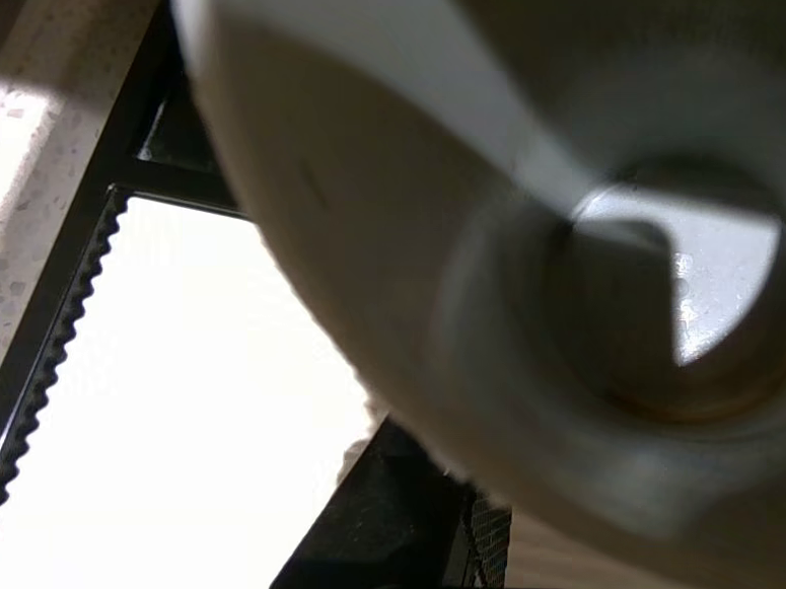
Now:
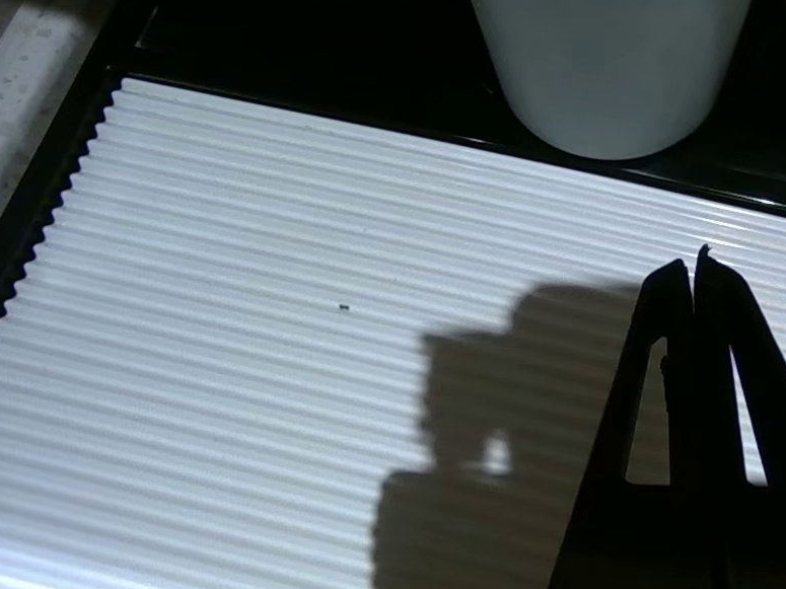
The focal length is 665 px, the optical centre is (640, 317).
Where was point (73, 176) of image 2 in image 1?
[82, 326]
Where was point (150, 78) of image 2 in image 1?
[158, 197]
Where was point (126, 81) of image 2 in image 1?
[132, 201]
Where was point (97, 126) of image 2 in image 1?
[105, 262]
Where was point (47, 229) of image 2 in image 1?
[56, 394]
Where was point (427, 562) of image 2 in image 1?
out of view
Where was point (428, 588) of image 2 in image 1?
out of view
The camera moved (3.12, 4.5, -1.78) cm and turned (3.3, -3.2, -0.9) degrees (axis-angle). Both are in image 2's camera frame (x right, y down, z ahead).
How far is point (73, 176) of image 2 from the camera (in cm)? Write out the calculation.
Same point in image 1: (82, 326)
Lens distortion: too large to triangulate
Depth ~ 17.0 cm
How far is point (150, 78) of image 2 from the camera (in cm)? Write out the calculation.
Same point in image 1: (158, 197)
Lens distortion: small
With the camera's turn undone = (158, 197) rotated by (-3.3, 3.2, 0.9) degrees = (218, 233)
Shift in y = 233 - 78 = 155 px
Pixels from centre = 233 - 317 = -84 px
Depth = (focal length * move down - pixels from centre * move ahead) / shift = (665 * 4.5 - (-84) * (-1.78)) / 155 = (2992.5 - 149.52) / 155 = 2842.98 / 155 = 18.3 cm
